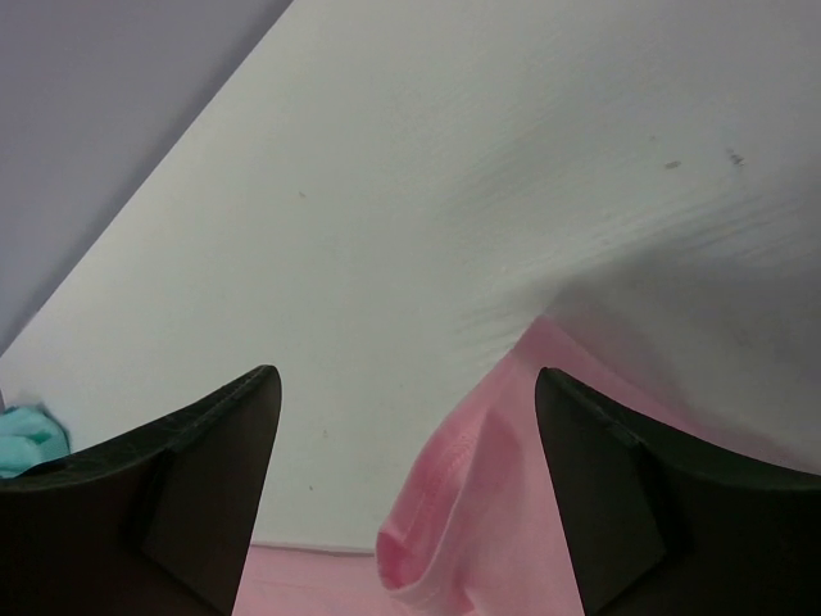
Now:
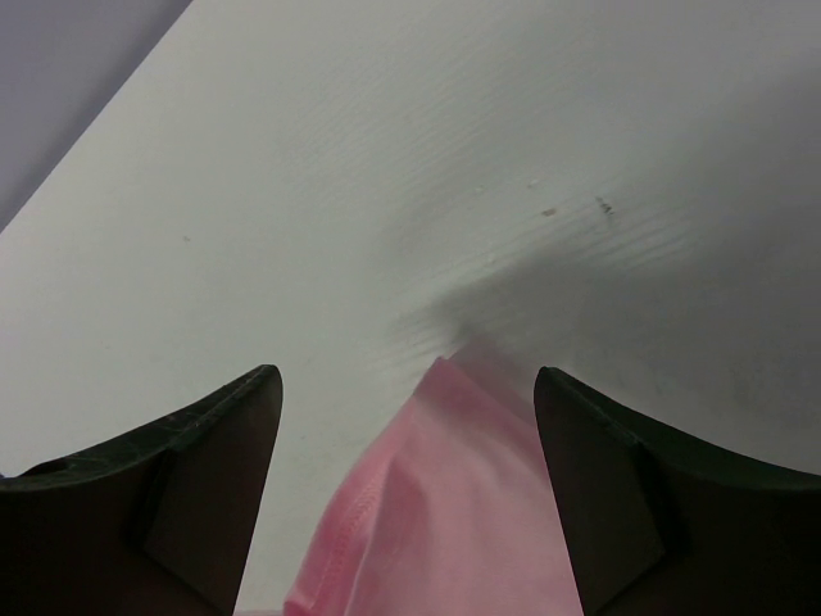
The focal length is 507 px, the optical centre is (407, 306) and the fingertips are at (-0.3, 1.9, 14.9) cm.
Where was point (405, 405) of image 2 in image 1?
[503, 360]
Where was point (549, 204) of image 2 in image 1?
[673, 158]
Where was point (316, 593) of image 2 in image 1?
[408, 528]
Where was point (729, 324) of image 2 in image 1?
out of view
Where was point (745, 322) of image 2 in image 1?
out of view
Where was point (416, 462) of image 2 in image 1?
[512, 414]
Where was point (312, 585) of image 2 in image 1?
[405, 521]
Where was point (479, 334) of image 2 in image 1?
[583, 293]
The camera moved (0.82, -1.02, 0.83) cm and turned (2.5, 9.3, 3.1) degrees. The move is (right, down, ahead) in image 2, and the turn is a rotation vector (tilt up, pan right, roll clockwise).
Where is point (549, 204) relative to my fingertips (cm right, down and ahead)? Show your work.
Same point in image 1: (673, 158)
Lens distortion: small, but the shift is too small to rely on once the turn is undone
Estimated depth ≈ 16.4 cm
Right of the camera = (x − centre x) × depth / focal length = (549 − 407) × 16.4 / 507 = 4.6 cm
Down from the camera = (y − centre y) × depth / focal length = (204 − 306) × 16.4 / 507 = -3.3 cm
From the fingertips = (right, down, depth) − fingertips = (4.6, -3.3, 16.4) − (-0.3, 1.9, 14.9) = (4.9, -5.2, 1.5) cm
Between the fingers? no
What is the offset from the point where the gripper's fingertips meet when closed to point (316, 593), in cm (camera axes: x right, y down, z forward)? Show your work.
Same point in image 1: (408, 528)
Lens distortion: small
Without the rotation = (408, 528) rotated by (-2.5, -9.3, -3.1) degrees = (337, 559)
Shift in y = 559 − 593 = -34 px
Pixels from centre = 559 − 306 = 253 px
Depth = (focal length × move down − pixels from centre × move ahead) / shift = (507 × (-1.02) − 253 × 0.83) / (-34) = (-517.14 − 209.99) / (-34) = -727.13 / (-34) = 21.4 cm
Right of the camera ≈ -3.9 cm
Down from the camera ≈ 12.3 cm
From the fingertips = (right, down, depth) − fingertips = (-3.9, 12.3, 21.4) − (-0.3, 1.9, 14.9) = (-3.6, 10.4, 6.5) cm
Between the fingers? no
